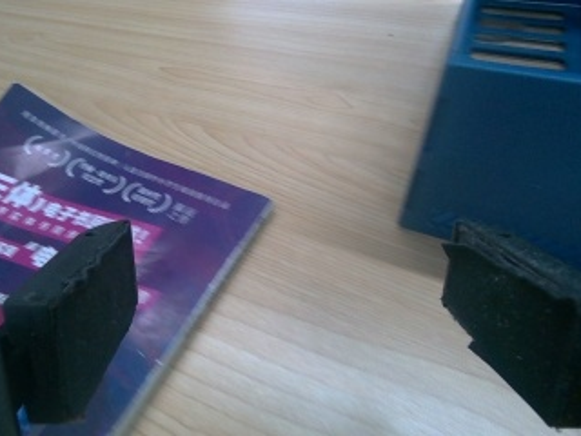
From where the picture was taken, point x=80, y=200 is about 205 millimetres away.
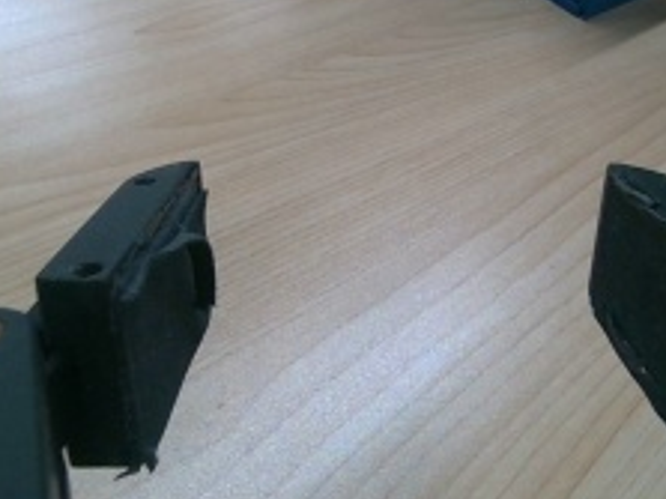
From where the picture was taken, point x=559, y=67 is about 297 millimetres away.
